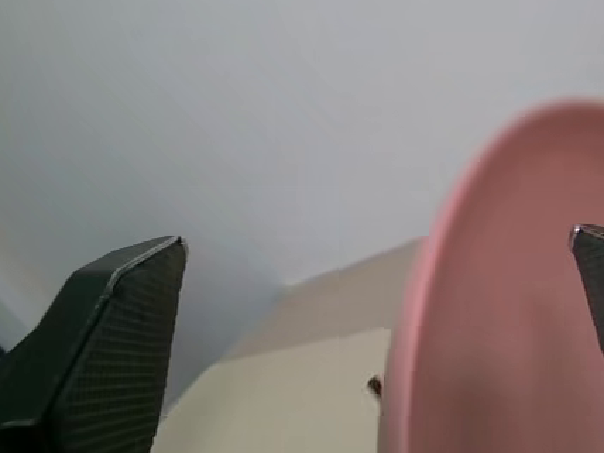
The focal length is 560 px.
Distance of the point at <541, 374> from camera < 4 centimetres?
no
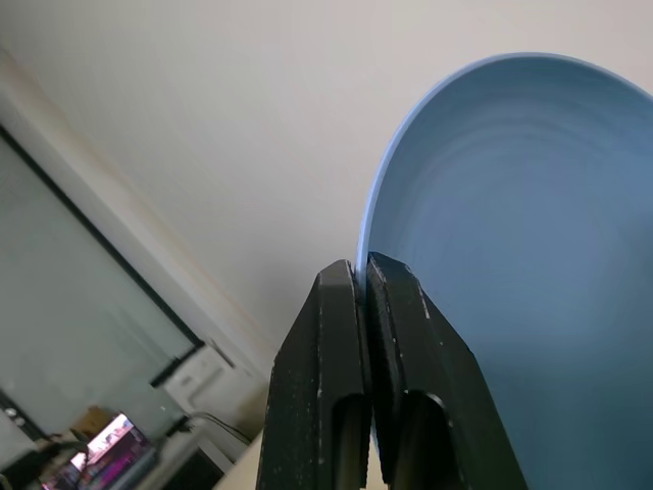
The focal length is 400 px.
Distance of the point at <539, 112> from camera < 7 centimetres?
no
